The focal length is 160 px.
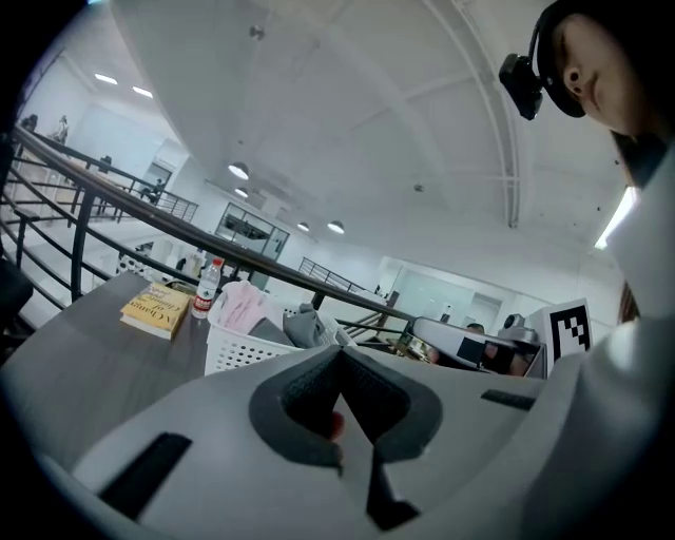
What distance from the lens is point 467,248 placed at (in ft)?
9.950

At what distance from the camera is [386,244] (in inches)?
173.85

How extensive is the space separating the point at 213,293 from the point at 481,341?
2.235 feet

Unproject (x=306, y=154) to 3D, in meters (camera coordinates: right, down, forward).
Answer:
(-0.830, -2.834, 3.454)

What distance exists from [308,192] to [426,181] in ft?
12.185

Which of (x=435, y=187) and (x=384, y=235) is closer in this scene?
(x=435, y=187)

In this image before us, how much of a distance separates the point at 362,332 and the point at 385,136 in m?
4.121

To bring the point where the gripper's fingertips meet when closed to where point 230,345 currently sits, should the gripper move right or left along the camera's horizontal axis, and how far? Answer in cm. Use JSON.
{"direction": "left", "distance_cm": 19.2}

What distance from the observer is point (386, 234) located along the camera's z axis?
4.457 meters

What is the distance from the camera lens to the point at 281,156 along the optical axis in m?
3.656

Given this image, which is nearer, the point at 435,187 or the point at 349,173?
the point at 435,187

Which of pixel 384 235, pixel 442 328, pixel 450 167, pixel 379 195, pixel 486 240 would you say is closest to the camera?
pixel 442 328

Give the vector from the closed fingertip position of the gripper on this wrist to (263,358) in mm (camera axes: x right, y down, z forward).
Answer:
(-147, 111, 142)

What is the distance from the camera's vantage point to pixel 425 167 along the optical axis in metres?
2.563

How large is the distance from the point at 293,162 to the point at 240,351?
4.849 m

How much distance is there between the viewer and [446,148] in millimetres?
1971

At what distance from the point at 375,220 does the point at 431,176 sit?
87.00 inches

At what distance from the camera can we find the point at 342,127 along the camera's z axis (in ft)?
8.105

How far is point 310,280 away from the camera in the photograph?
3.068ft

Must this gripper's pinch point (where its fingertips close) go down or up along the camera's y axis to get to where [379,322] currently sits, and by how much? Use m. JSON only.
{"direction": "down", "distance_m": 1.279}

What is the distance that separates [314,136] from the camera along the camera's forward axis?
9.364 feet

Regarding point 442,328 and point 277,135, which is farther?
point 277,135

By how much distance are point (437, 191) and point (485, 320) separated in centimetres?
401.6

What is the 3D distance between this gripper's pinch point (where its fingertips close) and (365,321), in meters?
3.654

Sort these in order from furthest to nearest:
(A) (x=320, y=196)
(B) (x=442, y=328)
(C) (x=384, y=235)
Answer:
(A) (x=320, y=196), (C) (x=384, y=235), (B) (x=442, y=328)

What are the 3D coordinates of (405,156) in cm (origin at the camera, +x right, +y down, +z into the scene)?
(125.9, -213.6, 257.1)

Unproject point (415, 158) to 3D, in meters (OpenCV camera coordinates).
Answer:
(1.421, -2.066, 2.509)
